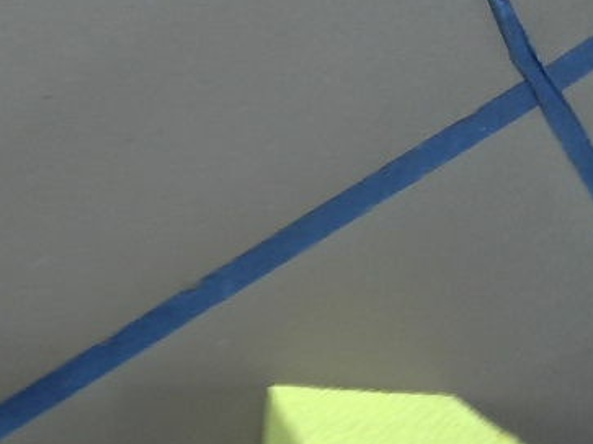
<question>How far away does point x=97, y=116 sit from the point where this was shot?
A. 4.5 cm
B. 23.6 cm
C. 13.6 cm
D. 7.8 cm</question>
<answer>B. 23.6 cm</answer>
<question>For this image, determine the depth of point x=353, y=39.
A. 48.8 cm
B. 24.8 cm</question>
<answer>B. 24.8 cm</answer>
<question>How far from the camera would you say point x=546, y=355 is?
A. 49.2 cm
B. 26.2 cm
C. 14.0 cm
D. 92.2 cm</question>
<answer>B. 26.2 cm</answer>
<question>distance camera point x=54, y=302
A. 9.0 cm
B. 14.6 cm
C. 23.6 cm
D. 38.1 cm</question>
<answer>C. 23.6 cm</answer>
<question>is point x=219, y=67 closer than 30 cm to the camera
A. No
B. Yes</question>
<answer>B. Yes</answer>
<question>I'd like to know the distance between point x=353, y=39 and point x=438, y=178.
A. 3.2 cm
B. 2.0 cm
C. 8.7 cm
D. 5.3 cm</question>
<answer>D. 5.3 cm</answer>
